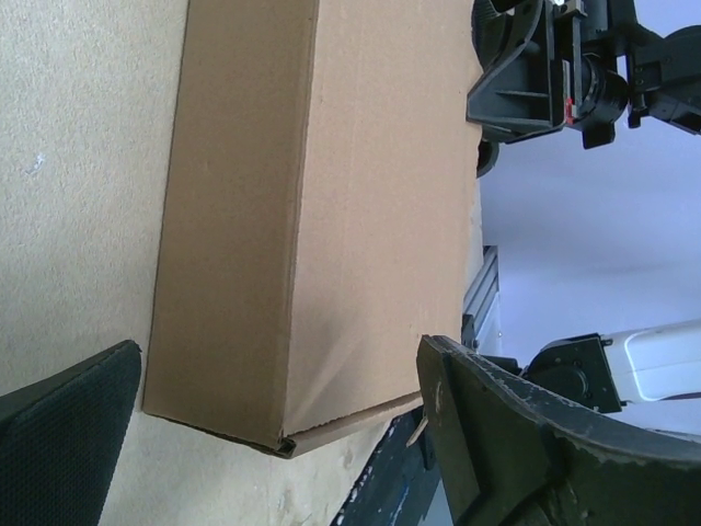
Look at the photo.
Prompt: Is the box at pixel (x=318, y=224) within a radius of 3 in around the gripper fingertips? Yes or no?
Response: Yes

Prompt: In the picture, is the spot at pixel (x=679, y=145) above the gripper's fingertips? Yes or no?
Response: Yes

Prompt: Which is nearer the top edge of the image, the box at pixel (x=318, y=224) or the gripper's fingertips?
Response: The box at pixel (x=318, y=224)

